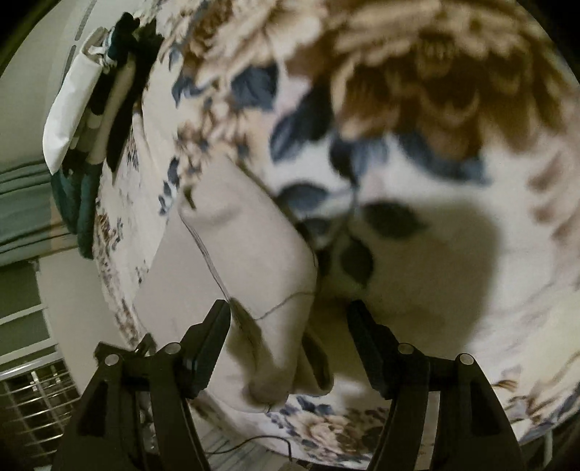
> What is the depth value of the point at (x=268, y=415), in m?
0.272 m.
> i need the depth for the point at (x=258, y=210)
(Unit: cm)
13.6 cm.
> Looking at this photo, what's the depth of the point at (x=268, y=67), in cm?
11.3 cm.
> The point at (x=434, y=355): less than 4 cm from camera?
No.
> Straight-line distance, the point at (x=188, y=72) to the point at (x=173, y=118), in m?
0.056 m.
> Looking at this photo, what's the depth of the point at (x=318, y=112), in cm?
10.3 cm.
